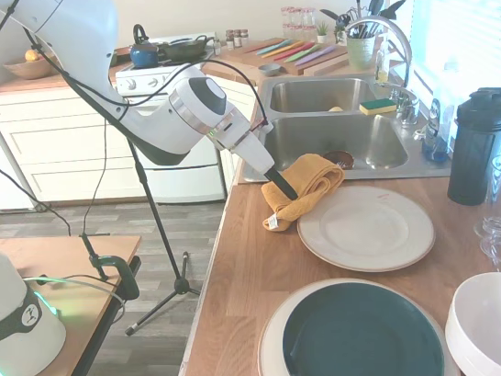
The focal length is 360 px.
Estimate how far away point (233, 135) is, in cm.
67.8
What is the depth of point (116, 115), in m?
0.586
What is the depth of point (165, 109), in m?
0.629
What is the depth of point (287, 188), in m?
0.752
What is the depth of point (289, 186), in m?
0.752
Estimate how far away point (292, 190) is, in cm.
75.7
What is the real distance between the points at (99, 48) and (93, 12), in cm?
4.6
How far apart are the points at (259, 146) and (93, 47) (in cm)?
31.9
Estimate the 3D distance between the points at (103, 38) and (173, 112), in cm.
16.5
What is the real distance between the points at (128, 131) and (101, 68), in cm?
12.0
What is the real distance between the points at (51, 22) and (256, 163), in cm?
38.3
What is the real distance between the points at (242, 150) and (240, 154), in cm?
0.9
